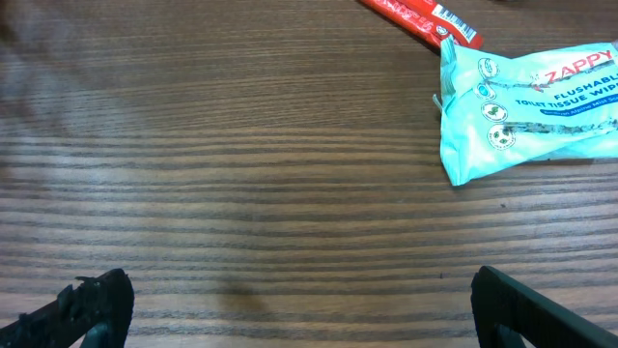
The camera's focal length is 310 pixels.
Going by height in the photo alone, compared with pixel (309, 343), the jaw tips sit higher.
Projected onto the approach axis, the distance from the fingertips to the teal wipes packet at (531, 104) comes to 10.3 cm.
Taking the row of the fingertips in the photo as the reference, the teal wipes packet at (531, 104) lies above it.
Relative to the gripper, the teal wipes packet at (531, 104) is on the right.
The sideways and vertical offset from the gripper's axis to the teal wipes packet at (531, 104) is 12.5 cm right and 3.1 cm up.
